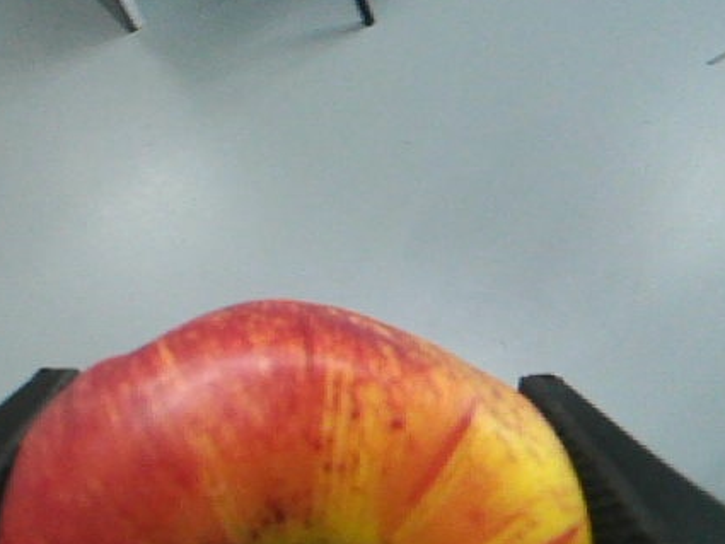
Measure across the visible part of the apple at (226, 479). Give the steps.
Real span ≈ 6.8 cm
Endpoints: (9, 479), (575, 479)
Apparent span = 575 − 9 = 566 px
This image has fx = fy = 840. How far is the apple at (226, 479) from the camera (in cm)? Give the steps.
Depth = focal length × real span / apparent span = 840 × 6.8 / 566 = 10.1 cm
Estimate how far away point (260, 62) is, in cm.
147.1
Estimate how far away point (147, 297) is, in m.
1.290
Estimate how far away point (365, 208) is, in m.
1.291
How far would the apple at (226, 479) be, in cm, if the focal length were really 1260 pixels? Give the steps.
Depth = focal length × real span / apparent span = 1260 × 6.8 / 566 = 15.1 cm
